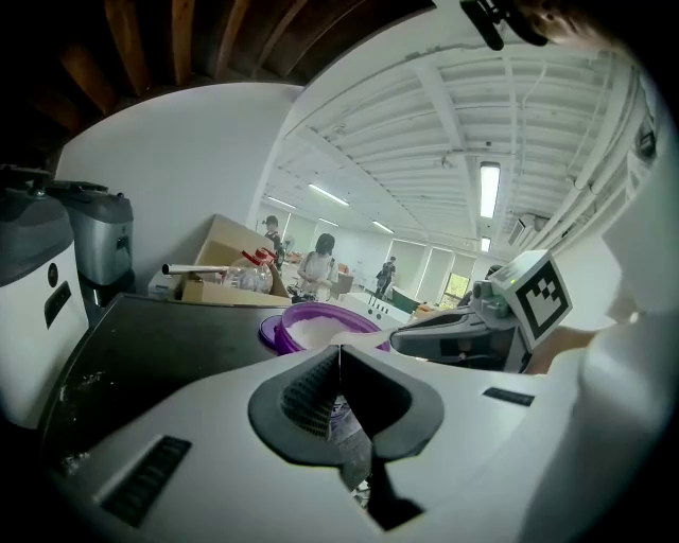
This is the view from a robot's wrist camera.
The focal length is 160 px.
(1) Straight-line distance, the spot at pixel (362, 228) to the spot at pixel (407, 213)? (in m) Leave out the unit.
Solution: 1.39
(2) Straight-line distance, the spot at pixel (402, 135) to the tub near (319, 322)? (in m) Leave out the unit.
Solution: 2.26
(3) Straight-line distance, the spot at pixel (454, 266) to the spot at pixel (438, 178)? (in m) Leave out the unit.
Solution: 2.69
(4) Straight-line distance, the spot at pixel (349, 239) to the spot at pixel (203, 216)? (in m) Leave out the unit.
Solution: 4.17
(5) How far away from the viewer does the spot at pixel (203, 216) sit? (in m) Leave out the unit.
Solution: 0.98
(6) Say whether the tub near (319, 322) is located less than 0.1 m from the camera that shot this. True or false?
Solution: False
